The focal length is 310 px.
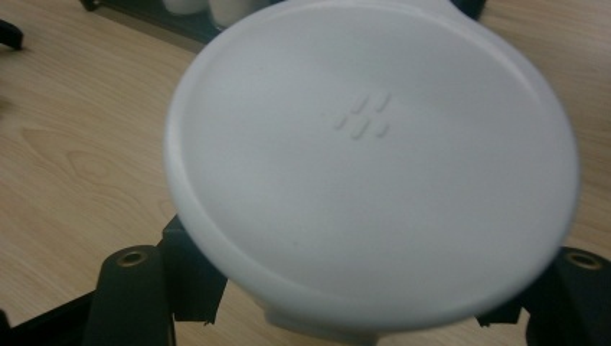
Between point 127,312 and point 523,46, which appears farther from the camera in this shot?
point 523,46

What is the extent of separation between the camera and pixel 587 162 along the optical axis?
21.4cm

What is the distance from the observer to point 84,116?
257 mm

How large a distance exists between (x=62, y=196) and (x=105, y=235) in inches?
1.92

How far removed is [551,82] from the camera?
0.843ft

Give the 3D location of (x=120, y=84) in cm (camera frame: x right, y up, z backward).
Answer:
(-16.7, 8.2, -28.2)

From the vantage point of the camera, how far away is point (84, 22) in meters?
0.34

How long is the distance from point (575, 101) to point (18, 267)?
0.41 metres

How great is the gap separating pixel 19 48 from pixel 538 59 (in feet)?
1.63

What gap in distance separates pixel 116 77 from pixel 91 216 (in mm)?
148

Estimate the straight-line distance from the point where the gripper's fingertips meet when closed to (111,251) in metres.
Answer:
0.16

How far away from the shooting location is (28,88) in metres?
0.28

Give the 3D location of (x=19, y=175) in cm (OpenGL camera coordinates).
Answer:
(-20.6, 0.0, -22.5)

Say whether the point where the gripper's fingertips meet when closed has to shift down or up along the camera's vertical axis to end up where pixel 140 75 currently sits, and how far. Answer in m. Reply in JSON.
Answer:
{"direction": "up", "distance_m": 0.100}

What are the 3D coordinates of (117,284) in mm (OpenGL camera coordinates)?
(-40, -24, -67)

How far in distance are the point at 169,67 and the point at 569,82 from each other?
13.71 inches

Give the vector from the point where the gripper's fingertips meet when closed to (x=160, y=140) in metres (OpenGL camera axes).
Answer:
(-0.118, 0.034, -0.125)

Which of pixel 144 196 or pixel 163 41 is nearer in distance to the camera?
pixel 144 196

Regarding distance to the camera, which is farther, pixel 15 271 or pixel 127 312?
pixel 15 271

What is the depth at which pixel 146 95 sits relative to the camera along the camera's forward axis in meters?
0.27

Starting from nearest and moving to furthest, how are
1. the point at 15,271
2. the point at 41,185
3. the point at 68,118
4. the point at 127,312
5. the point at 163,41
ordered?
the point at 127,312 → the point at 15,271 → the point at 41,185 → the point at 68,118 → the point at 163,41

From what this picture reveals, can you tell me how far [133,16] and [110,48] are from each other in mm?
53

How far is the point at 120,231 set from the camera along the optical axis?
0.659 feet

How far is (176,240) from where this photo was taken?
3.14 inches

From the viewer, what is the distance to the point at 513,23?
30.3 cm

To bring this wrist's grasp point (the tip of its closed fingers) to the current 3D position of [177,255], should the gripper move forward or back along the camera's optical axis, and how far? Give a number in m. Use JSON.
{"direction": "back", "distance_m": 0.032}

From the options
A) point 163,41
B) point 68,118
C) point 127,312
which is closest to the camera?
point 127,312
